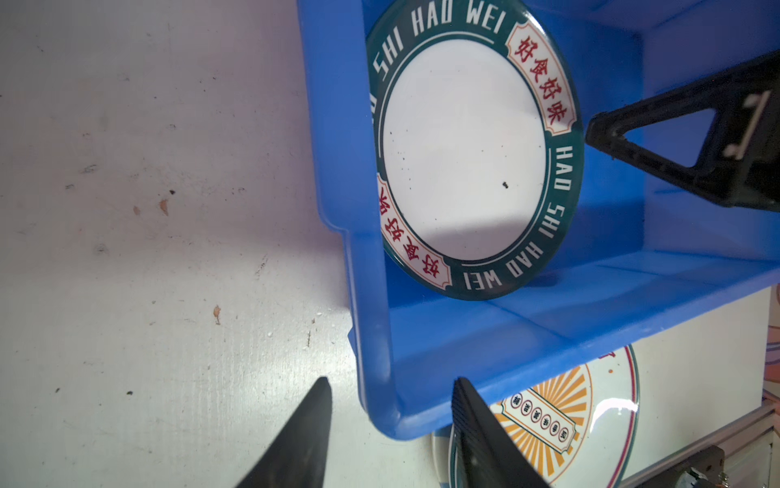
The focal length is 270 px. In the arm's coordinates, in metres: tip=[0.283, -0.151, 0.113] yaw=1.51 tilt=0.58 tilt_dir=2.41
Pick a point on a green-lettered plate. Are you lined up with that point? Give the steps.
Green-lettered plate: pixel (464, 155)
Spot straight below the gripper: (384, 390)
Offset right in the picture ≈ 0.087 m
Offset up in the picture ≈ 0.103 m
Picture right, in the arm's axes = (cos(yaw), sin(yaw)) = (cos(1.51), sin(1.51)) = (0.061, 0.998)
Picture up, in the arm's axes = (-sin(yaw), cos(yaw)) = (-0.998, 0.061)
Move = offset right × picture right + offset up × picture up = 0.087 × (0.061, 0.998) + 0.103 × (-0.998, 0.061) = (-0.097, 0.093) m
New position = tip + move = (0.283, -0.151) + (-0.097, 0.093) = (0.186, -0.058) m
Length of the move = √((-0.097)² + 0.093²) = 0.134 m
Lined up (within 0.02 m)? 0.134 ≥ 0.02, so no
